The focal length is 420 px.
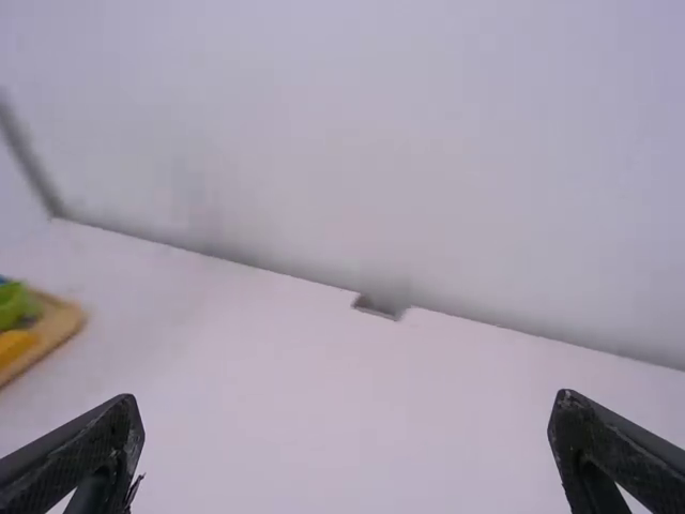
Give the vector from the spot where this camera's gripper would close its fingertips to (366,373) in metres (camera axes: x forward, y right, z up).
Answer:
(0.347, 0.023, -0.082)

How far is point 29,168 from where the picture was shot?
81.1 cm

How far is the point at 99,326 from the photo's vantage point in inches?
21.90

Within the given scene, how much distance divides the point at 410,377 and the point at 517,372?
4.22 inches

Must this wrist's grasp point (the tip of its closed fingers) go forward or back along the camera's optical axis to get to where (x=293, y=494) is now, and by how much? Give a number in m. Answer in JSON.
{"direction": "forward", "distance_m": 0.251}

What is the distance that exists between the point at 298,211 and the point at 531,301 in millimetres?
305

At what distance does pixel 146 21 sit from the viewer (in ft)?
1.64

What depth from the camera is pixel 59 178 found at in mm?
806

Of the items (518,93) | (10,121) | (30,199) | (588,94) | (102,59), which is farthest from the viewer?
(30,199)

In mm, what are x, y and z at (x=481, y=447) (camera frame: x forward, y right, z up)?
(361, 119, -160)

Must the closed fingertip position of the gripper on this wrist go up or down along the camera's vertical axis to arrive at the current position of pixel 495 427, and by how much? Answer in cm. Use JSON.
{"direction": "down", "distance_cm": 11.4}

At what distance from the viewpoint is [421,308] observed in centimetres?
51.6

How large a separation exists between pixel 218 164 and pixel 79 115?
28.3cm

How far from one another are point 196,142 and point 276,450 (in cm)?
41.2

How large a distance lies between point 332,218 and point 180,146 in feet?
0.82

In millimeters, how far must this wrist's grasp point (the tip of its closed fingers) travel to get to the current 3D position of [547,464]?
327

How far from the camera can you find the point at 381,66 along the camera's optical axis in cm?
39.8

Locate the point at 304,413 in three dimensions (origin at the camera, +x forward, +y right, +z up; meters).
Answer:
(0.410, -0.038, -0.148)

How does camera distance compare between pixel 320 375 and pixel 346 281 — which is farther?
pixel 346 281

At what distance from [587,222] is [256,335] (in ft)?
1.23

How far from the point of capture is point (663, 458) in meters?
0.06

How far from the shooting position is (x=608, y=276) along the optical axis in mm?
407

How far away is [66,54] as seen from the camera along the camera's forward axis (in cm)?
59.7

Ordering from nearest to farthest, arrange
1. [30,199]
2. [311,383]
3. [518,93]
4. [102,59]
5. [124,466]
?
[124,466]
[518,93]
[311,383]
[102,59]
[30,199]

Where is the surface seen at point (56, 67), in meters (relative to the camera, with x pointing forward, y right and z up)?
(0.625, -0.433, 0.292)

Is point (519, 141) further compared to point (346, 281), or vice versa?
point (346, 281)
